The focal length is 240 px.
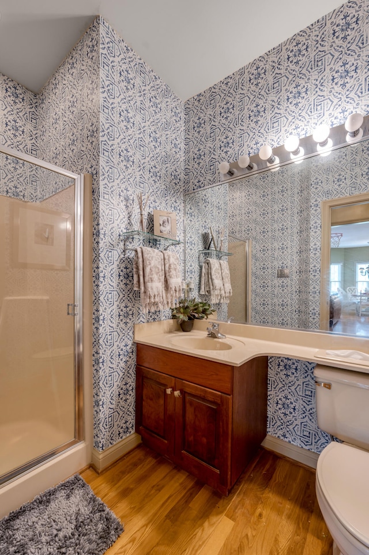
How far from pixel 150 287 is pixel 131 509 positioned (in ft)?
3.84

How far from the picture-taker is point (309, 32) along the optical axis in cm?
150

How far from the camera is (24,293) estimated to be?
1371 millimetres

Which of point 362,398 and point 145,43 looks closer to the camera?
point 362,398

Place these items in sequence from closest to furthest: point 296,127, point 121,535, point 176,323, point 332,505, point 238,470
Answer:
1. point 332,505
2. point 121,535
3. point 238,470
4. point 296,127
5. point 176,323

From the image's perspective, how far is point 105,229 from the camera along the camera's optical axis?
1519 mm

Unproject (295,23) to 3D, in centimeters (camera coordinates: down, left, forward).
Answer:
(-159, -70, 150)

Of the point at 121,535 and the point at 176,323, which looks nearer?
the point at 121,535

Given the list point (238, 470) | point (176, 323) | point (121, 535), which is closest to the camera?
point (121, 535)

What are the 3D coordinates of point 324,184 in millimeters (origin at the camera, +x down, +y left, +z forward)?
(-561, -846, 1447)

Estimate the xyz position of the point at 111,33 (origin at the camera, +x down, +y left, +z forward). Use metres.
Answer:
(-1.57, 0.47, 1.55)

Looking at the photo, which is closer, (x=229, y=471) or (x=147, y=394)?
(x=229, y=471)

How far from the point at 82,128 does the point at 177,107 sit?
929 millimetres

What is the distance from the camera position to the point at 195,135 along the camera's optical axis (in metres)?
2.10

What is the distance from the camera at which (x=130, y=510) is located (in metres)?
1.22

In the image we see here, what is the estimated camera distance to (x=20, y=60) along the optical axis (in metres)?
1.81

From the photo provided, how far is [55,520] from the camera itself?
1.15 meters

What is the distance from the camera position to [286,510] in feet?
4.00

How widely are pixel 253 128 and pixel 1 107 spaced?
6.71 ft

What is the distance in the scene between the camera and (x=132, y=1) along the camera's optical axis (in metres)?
1.40

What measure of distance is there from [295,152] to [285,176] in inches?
5.8

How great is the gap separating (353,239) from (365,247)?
0.07 m

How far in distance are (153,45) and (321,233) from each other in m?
1.71
